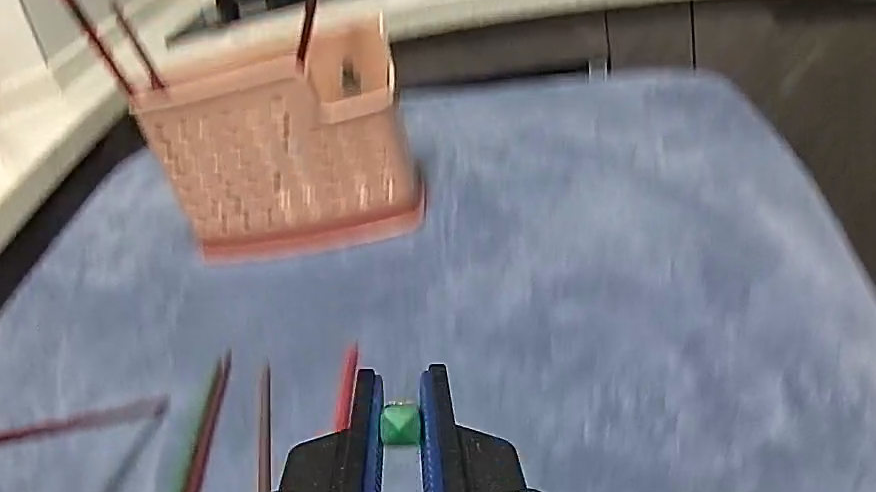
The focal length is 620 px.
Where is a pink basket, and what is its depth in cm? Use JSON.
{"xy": [280, 158], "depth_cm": 42.4}
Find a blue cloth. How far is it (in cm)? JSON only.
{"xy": [641, 298], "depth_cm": 35.1}
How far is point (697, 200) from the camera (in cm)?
40.7
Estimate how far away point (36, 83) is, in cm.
84.2
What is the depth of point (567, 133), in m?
0.518
